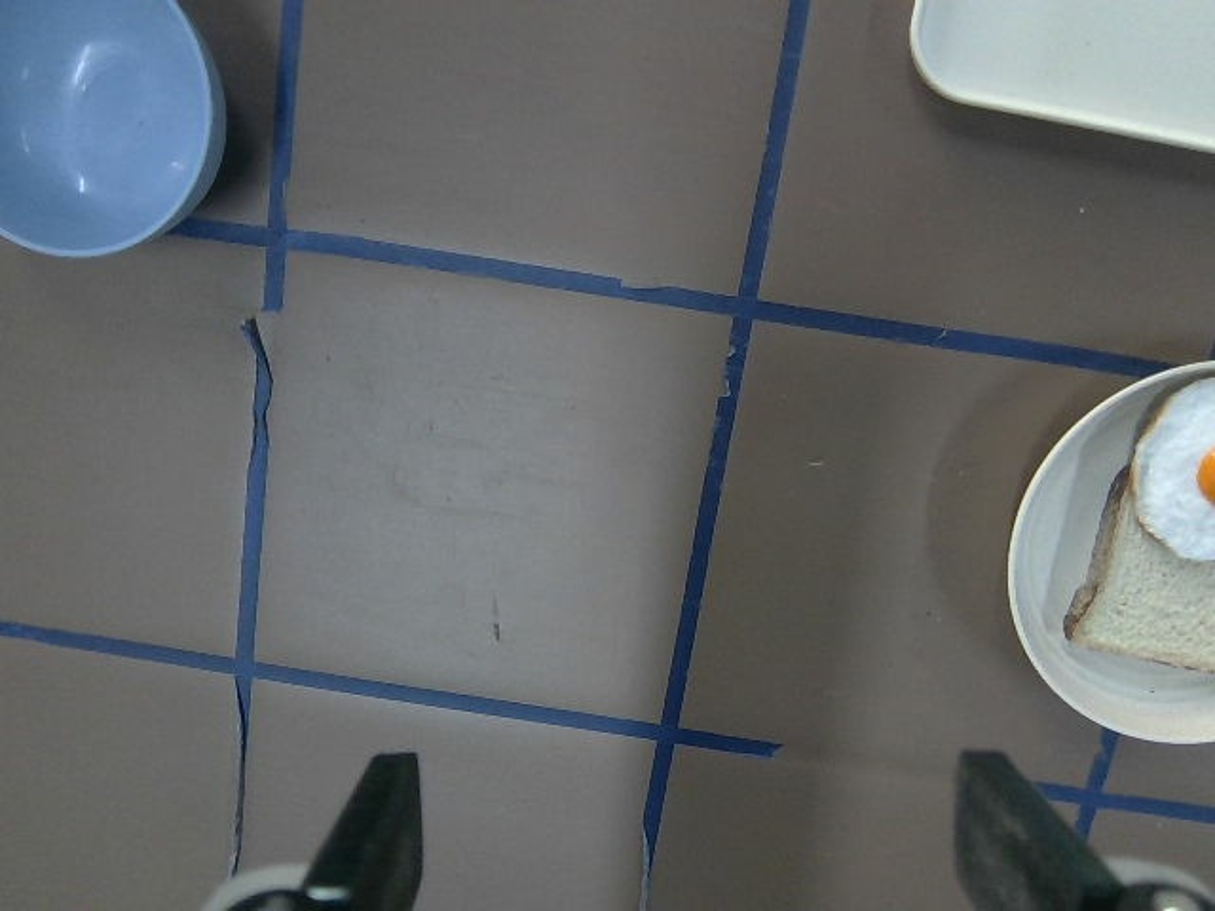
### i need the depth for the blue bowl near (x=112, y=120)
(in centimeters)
43.7

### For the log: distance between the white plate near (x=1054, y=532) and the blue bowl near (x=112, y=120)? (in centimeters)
52.3

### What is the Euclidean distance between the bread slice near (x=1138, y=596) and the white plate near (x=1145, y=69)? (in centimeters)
25.9

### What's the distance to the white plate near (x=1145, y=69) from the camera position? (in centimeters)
41.9

